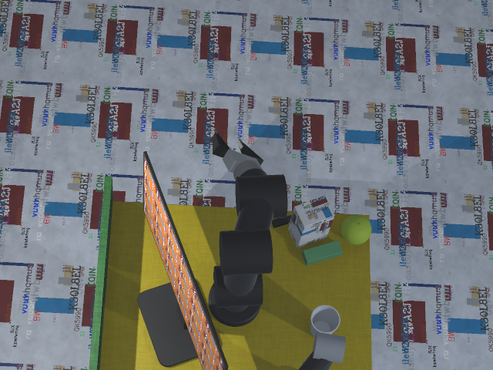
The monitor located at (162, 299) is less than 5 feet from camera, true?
No

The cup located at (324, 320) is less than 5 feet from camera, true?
No

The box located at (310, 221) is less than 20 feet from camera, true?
Yes

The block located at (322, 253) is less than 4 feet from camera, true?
No

